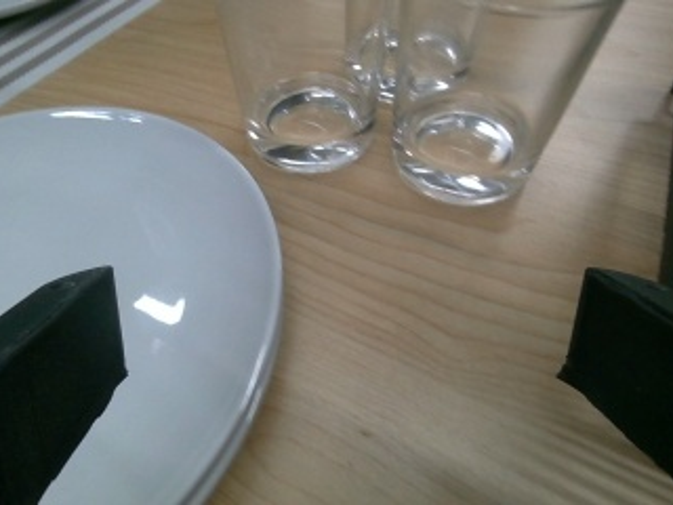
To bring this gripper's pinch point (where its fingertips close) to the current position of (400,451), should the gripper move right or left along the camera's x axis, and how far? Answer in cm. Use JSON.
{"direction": "right", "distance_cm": 1.8}

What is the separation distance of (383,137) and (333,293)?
95mm

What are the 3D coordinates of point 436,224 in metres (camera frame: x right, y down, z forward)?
(0.041, -0.012, 0.195)

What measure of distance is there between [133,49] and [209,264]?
0.199 metres

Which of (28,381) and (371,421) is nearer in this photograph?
(28,381)

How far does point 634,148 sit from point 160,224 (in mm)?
219

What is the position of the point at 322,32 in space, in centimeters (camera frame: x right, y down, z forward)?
(-0.5, -7.6, 15.7)

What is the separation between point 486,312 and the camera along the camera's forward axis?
6.64 inches

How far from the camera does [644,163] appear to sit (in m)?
0.218

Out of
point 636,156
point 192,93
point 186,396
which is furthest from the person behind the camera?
point 192,93

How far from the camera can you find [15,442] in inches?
2.18

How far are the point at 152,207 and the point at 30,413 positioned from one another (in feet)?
0.463

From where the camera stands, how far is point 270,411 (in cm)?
14.6

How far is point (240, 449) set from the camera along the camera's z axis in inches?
5.45

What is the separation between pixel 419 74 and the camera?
0.164 metres

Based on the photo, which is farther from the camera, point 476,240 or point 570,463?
point 476,240

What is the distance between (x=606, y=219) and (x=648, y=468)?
0.322ft

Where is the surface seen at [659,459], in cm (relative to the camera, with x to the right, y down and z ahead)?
(4.8, 3.1, 7.2)

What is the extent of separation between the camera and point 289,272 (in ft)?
0.588

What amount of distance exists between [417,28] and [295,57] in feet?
0.142

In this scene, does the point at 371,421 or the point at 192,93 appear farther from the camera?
the point at 192,93

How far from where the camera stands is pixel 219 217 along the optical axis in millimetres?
175

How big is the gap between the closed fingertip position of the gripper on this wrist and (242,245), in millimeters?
62

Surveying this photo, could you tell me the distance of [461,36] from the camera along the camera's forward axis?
0.472 feet

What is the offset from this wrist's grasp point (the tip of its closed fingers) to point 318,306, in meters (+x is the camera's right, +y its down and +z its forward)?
(-0.008, 0.013, 0.057)

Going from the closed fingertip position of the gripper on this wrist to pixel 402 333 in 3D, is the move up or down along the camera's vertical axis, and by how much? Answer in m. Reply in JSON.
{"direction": "down", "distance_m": 0.022}

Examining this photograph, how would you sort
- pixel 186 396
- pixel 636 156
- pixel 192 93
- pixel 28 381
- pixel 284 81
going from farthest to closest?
pixel 192 93 → pixel 636 156 → pixel 284 81 → pixel 186 396 → pixel 28 381
